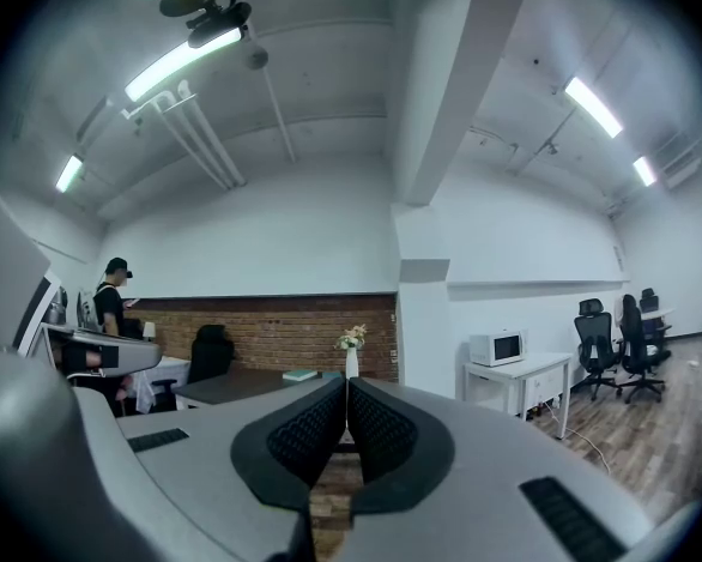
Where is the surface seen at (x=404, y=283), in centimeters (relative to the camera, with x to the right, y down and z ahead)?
(42.6, 1.8, 141.1)

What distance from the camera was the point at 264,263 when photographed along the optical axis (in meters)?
1.533

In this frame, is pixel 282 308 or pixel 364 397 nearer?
pixel 364 397

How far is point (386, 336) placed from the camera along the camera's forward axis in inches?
58.60

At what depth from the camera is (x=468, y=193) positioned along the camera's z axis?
67.52 inches

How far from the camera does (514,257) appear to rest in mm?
1498

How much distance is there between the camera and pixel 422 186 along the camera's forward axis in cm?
123.9

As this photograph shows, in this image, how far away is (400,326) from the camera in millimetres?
1380

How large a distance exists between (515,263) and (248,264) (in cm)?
263.5

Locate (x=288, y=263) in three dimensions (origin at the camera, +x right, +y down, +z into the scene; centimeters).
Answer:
(-54.8, -15.9, 152.9)

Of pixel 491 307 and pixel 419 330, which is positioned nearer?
pixel 419 330

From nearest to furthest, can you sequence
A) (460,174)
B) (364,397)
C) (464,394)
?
(364,397), (464,394), (460,174)

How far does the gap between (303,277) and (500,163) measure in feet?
9.428

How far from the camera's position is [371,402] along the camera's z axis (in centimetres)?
8.1

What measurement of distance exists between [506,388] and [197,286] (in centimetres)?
271.4

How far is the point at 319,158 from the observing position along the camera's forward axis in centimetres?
186.4

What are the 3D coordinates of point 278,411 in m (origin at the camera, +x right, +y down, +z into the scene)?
(-0.031, 0.055, 0.063)

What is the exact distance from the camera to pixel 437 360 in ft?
4.051

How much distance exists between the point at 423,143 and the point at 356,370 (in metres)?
1.593

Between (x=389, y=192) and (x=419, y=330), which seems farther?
(x=389, y=192)

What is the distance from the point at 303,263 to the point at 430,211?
1172 mm

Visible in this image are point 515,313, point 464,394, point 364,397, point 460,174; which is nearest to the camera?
point 364,397

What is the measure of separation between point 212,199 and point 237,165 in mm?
514
